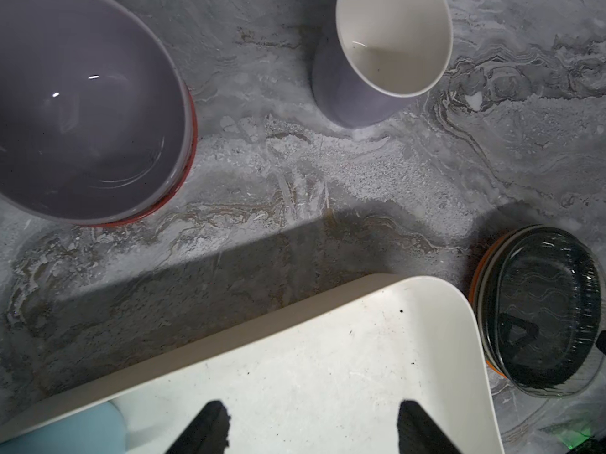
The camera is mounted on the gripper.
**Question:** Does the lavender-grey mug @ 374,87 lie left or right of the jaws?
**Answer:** right

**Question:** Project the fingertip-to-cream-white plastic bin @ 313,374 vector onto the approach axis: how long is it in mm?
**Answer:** 140

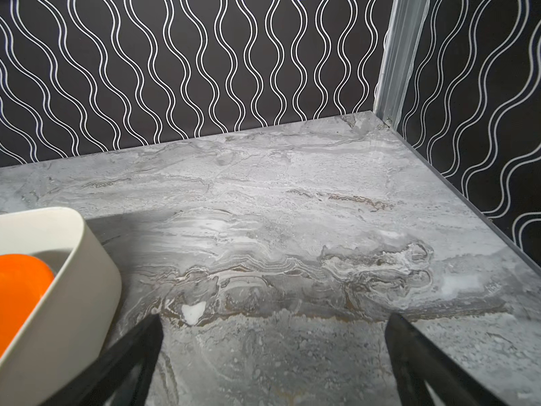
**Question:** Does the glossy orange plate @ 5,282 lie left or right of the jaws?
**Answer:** left

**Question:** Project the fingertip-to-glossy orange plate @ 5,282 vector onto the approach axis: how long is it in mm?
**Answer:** 71

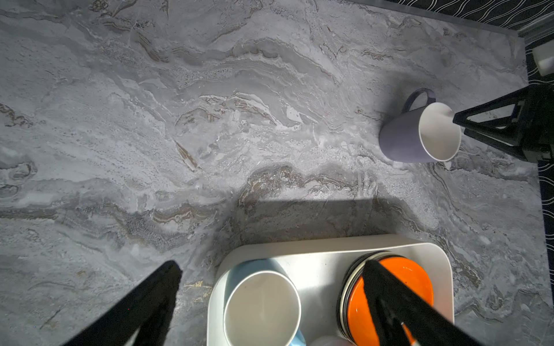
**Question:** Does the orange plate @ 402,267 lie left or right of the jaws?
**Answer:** right

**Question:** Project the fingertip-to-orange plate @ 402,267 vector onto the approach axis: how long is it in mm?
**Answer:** 139

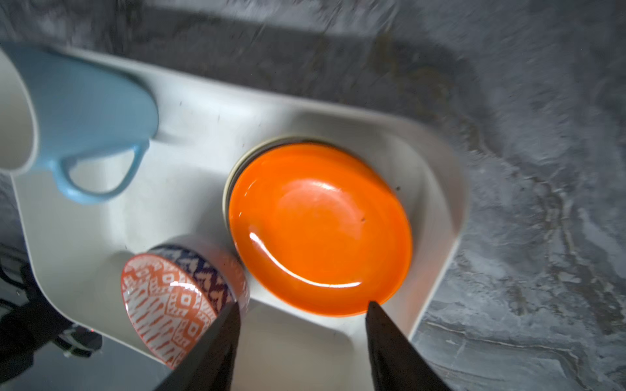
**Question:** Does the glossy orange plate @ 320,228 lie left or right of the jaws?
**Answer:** right

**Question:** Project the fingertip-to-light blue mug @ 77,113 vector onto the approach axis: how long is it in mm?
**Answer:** 103

